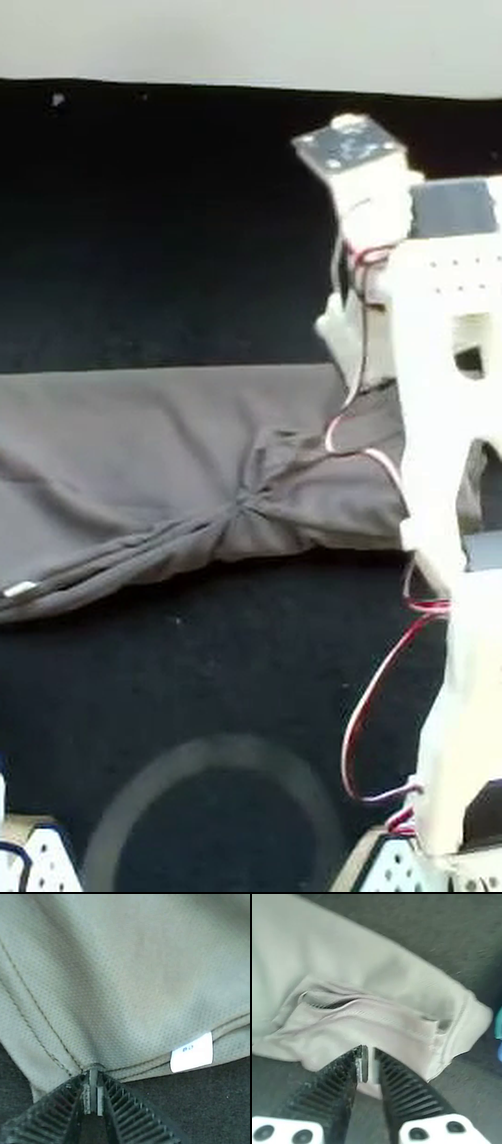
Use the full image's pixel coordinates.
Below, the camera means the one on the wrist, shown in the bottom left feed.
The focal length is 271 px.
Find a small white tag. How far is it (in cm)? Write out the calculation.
Pixel: (191, 1058)
Edge pixels: (170, 1058), (212, 1047)
Span in the image = √((212 - 170)² + (1058 - 1047)²) = 43 px
Physical span ≈ 2.5 cm
Distance = focal length · physical span / span in the image = 271 · 2.5 / 43 = 15.8 cm
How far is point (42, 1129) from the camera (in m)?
0.10
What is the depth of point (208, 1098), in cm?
16.6
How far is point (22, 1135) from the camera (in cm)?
9.7
